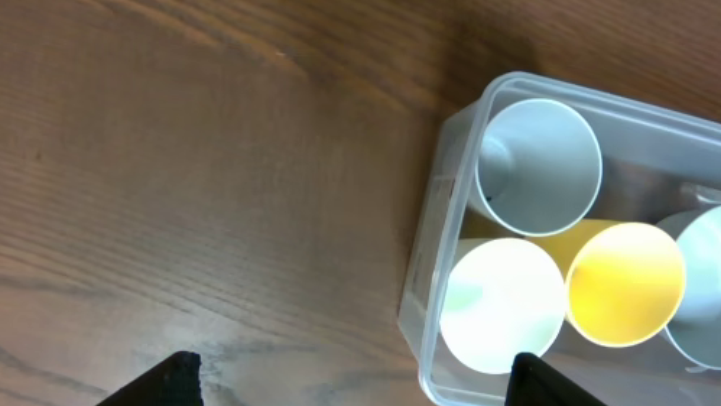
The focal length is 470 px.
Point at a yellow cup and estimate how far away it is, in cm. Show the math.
Location: (619, 259)
Endpoints: (592, 220), (649, 337)
Size in the image = sqrt((649 - 592)^2 + (337 - 220)^2) = 130 px
True size: about 7.6 cm
Distance from the camera = focal length * true size / size in the image = 470 * 7.6 / 130 = 27.5 cm
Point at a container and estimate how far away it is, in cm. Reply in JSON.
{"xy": [685, 165], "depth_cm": 34.5}
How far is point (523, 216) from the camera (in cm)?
30.9
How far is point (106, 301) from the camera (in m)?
0.317
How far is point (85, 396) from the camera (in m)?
0.319
